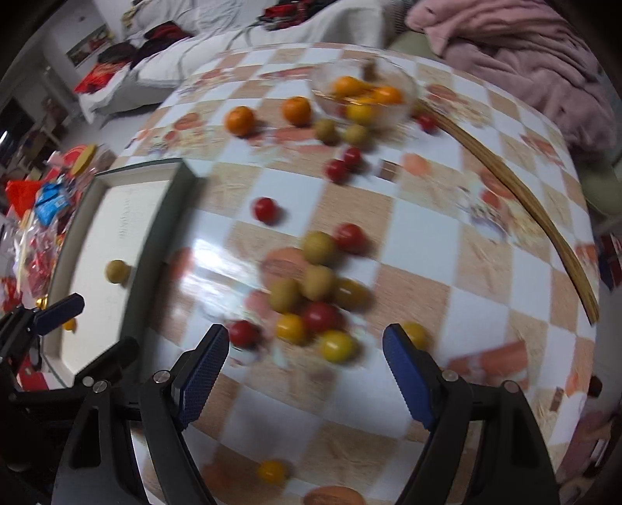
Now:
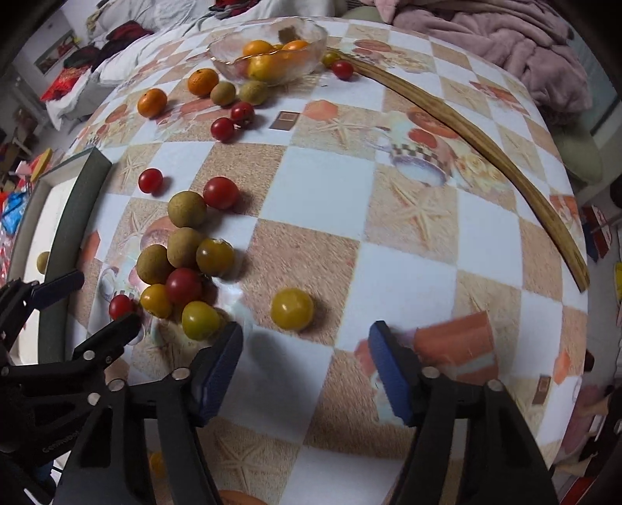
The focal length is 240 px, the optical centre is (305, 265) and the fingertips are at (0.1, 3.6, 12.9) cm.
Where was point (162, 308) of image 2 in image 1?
[298, 336]
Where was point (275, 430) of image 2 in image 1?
[381, 430]
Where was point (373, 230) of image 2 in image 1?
[459, 278]
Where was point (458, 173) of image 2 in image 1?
[513, 231]
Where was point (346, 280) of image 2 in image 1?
[442, 316]
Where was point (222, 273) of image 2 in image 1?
[355, 307]
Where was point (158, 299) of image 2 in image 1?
[295, 328]
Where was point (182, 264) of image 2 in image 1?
[322, 299]
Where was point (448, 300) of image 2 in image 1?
[502, 331]
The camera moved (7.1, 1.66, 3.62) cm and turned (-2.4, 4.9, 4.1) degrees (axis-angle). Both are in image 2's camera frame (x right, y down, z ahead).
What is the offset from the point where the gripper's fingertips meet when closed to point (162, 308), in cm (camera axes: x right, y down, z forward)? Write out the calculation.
Match in image 1: (298, 336)
Lens distortion: too large to triangulate
Depth by eye ~ 12.3 cm
Right of the camera ~ -8.5 cm
Down from the camera ~ 2.6 cm
Offset = (right, down, depth) - fingertips = (-8.5, 2.6, 12.3) - (0.1, 3.6, 12.9) = (-8.6, -1.0, -0.6) cm
Would closing now pinch that exact spot? no
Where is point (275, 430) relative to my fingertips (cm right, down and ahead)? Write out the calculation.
Match in image 1: (381, 430)
Lens distortion: too large to triangulate
Depth by eye ~ 11.3 cm
Right of the camera ~ -1.7 cm
Down from the camera ~ 9.5 cm
Offset = (right, down, depth) - fingertips = (-1.7, 9.5, 11.3) - (0.1, 3.6, 12.9) = (-1.8, 5.9, -1.6) cm
Would closing now pinch that exact spot? no
